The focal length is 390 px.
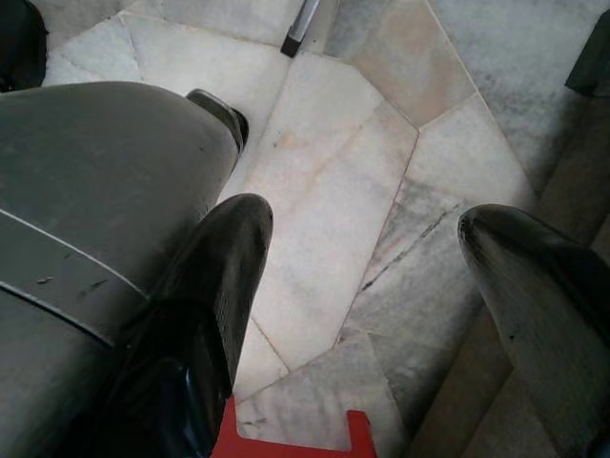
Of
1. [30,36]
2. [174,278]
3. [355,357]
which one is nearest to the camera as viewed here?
[174,278]

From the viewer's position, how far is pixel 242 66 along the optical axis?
0.517 metres

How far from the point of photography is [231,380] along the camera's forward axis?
69mm

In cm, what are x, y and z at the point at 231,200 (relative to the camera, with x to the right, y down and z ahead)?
(-1.7, -0.5, 8.8)

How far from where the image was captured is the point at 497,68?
22.00 inches

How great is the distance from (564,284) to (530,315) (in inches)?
0.50

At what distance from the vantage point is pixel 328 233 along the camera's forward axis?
0.615 meters

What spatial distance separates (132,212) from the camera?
89 mm

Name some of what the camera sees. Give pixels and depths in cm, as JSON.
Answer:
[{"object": "marble floor", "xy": [334, 172], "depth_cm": 58.3}]

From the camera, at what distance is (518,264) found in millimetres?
76

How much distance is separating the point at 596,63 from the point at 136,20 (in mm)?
632

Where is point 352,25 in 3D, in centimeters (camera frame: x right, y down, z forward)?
(6.3, -27.1, 51.9)

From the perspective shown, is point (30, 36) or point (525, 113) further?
point (525, 113)

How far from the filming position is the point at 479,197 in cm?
62.6

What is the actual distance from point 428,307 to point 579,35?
1.585ft

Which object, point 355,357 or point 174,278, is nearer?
point 174,278

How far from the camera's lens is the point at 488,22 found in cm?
53.7

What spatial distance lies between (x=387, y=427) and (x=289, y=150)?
1.984 ft
